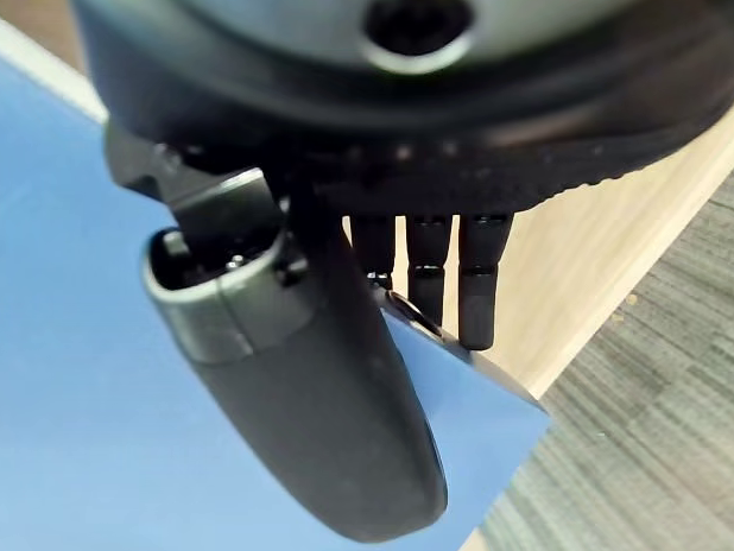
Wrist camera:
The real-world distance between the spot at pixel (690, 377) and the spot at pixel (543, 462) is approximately 27.7 cm.
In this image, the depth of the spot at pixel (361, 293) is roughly 6.1 cm.
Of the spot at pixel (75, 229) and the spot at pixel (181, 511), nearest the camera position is the spot at pixel (75, 229).
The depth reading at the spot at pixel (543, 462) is 61.9 cm.
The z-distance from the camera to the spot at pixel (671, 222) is 48.9 cm.
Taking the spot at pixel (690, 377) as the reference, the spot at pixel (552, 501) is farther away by 12.6 cm.
